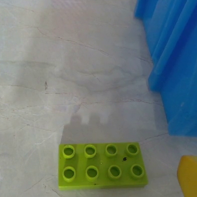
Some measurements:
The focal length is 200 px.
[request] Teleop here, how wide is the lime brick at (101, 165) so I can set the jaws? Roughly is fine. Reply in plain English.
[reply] Looks like 3 cm.
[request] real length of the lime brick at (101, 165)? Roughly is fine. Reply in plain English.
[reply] Best guess, 6 cm.
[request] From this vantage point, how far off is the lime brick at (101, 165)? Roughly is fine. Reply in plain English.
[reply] Looks like 14 cm.
